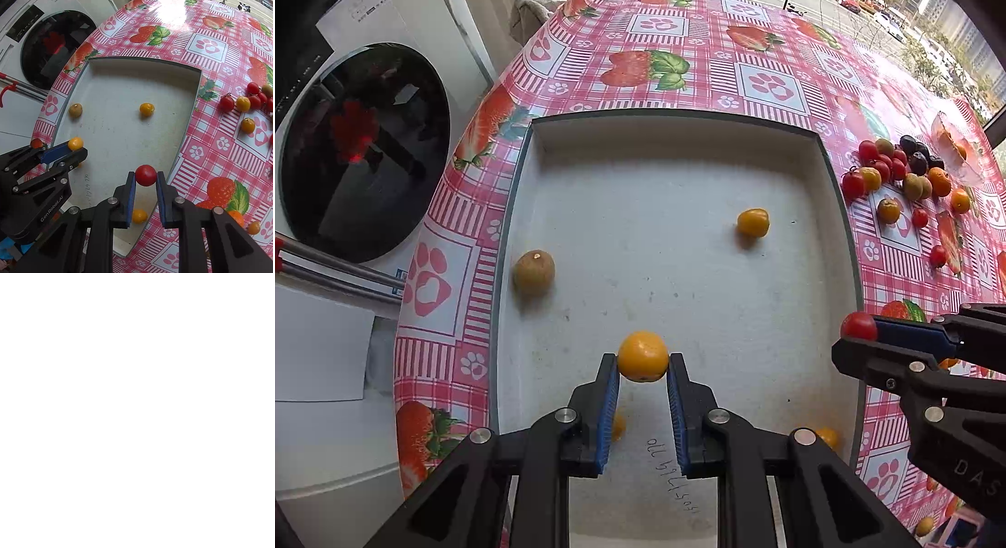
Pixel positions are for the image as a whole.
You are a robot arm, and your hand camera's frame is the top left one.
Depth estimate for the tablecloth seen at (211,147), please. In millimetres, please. 154 mm.
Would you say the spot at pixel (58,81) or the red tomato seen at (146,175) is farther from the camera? The spot at pixel (58,81) sits farther back.
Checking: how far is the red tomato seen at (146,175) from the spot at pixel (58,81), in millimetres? It comes to 260 mm.
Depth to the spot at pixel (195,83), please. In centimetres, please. About 16.7 cm from the camera.
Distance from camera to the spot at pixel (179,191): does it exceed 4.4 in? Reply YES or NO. YES
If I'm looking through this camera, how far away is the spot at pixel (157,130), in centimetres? Maybe 18.0 cm.
